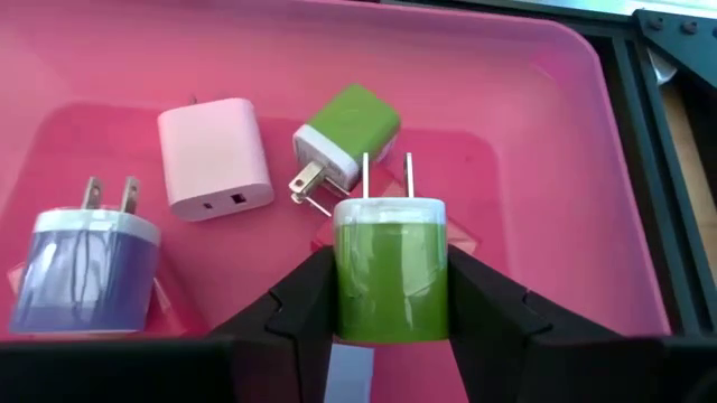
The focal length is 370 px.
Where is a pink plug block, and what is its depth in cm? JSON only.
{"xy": [216, 155], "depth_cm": 15.2}
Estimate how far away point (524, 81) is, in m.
0.17
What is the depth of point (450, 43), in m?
0.15
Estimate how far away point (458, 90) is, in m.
0.18
